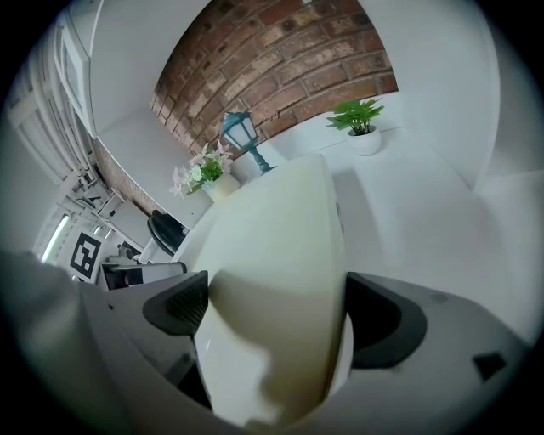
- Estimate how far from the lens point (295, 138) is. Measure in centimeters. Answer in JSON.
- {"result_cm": 31.7}
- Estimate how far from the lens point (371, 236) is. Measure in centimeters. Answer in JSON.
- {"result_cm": 11.9}
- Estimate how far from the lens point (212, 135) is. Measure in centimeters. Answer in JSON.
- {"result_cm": 46.7}
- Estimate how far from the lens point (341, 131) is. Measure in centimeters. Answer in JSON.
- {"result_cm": 26.1}
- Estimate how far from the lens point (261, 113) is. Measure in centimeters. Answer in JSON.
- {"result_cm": 36.1}
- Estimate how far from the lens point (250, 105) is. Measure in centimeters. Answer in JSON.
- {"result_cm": 34.7}
